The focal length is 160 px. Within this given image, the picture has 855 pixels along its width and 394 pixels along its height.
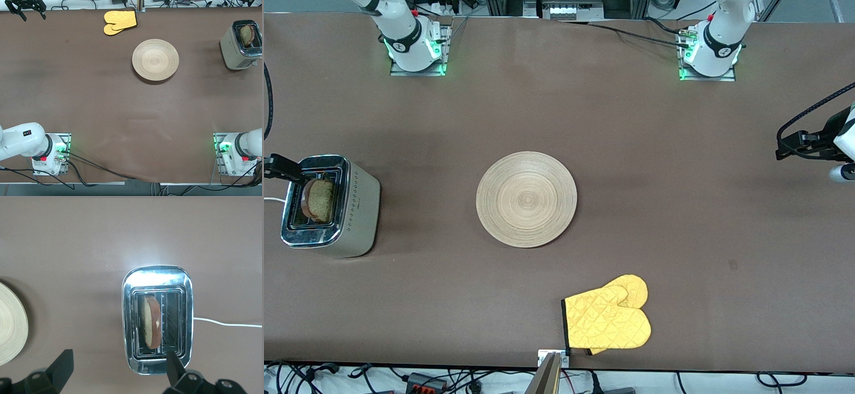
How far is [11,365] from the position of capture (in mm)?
550

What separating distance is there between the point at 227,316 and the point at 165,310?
250 millimetres

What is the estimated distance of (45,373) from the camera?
0.11 metres

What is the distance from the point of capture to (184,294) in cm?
33.9

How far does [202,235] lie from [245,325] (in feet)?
1.11

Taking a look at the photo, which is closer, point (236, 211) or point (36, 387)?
point (36, 387)

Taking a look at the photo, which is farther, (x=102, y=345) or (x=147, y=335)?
(x=102, y=345)

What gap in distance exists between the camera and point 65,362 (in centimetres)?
13.1

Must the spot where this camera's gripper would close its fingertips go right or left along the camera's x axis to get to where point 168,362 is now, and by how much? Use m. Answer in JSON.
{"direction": "right", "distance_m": 0.044}

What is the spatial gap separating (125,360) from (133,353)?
0.22 m

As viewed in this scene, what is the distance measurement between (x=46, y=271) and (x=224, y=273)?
1.894 feet

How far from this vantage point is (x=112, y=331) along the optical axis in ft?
1.76

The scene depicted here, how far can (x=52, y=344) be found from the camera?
1.772ft

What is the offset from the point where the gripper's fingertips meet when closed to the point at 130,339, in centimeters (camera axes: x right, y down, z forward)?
(0.6, 3.6, 18.6)

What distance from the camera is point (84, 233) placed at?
1.606ft

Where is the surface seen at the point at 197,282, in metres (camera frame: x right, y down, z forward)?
(0.212, -0.048, 0.514)

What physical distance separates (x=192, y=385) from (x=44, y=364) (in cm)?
59.9

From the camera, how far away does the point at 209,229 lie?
49.2 centimetres

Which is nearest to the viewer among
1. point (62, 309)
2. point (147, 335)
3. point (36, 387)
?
point (36, 387)

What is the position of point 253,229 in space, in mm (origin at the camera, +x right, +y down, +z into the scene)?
(382, -211, 494)

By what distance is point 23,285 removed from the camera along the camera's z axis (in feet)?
1.68

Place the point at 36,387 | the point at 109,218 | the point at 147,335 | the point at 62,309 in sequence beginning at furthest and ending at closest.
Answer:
the point at 62,309 → the point at 109,218 → the point at 147,335 → the point at 36,387

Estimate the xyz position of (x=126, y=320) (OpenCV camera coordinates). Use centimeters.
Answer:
(-1.2, 5.3, 34.6)

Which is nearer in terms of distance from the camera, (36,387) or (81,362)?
(36,387)

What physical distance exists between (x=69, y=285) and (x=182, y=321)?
1.192 ft

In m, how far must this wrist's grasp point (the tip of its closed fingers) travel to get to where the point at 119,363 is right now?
0.43

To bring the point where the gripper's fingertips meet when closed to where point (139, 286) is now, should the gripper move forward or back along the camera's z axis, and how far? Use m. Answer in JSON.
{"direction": "forward", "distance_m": 0.169}
